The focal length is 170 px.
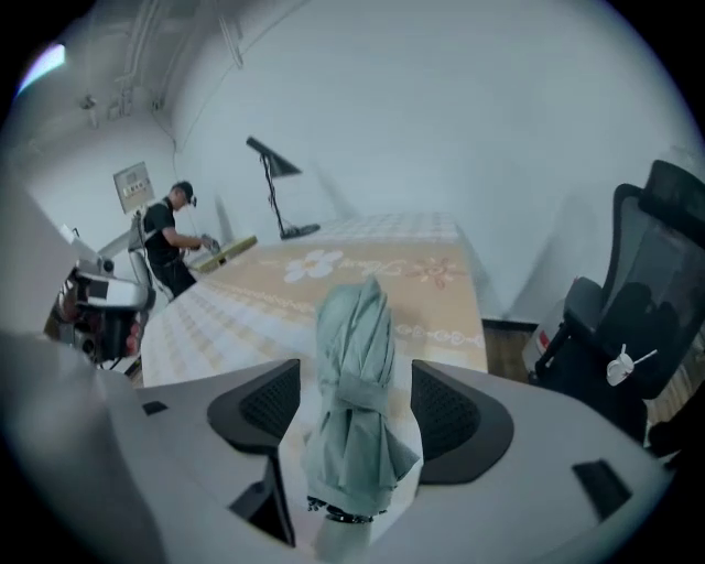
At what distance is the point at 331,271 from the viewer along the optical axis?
1.328 feet

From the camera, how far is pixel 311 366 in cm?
20.1

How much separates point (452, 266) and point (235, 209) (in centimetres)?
170.0

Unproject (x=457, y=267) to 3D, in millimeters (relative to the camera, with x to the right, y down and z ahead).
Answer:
(216, -25, 304)

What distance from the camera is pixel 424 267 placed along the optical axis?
332 millimetres

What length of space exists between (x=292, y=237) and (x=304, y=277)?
457mm

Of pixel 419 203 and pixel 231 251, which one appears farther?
pixel 231 251

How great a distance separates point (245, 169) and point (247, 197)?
0.233 metres

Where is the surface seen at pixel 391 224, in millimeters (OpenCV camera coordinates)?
(152, -211, 606)

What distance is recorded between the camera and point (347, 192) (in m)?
0.788

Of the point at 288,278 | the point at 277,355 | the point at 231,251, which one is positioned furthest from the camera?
the point at 231,251

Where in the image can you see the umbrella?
[356, 396]

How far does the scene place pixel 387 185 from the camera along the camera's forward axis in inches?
26.54

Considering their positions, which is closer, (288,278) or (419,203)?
(288,278)

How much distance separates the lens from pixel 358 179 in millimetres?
719

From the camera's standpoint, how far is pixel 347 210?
2.792ft

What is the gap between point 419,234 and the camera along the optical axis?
47.9 cm

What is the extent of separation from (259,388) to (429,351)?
18.8 centimetres
